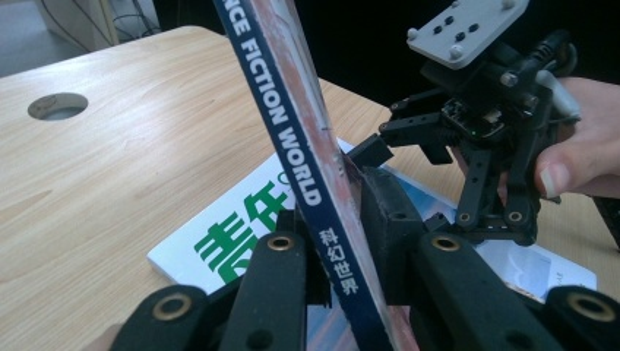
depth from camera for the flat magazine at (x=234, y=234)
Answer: Approx. 21.5 cm.
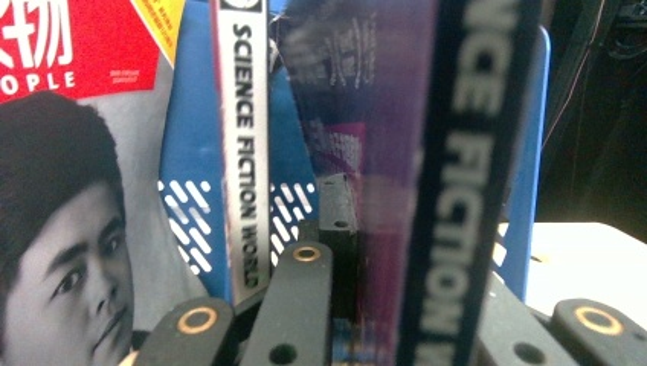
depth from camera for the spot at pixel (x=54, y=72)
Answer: Approx. 13.0 cm.
